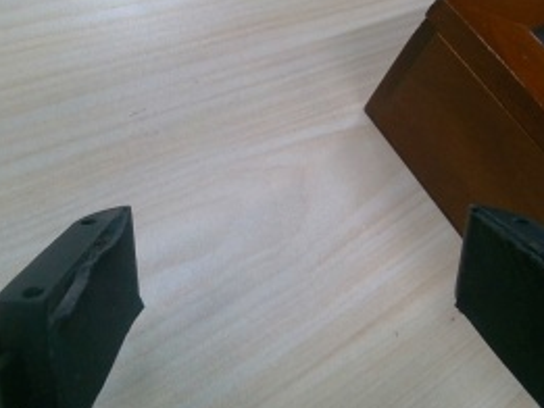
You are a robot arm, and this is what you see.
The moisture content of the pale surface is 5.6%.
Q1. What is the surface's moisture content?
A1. 5.6%

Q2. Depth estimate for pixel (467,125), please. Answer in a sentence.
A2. The camera is 6.4 in from pixel (467,125).

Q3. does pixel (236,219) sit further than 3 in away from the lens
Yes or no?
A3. yes

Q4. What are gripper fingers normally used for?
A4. They are used for grasping and holding objects.

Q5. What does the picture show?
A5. Two black gripper fingers are over a pale wood-grain surface, with part of a dark brown wooden box-like object at the upper right.

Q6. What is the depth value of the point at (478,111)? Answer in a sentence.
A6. Its depth is about 6.1 in.

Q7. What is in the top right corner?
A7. It is part of a reddish-brown, box-like wooden object.

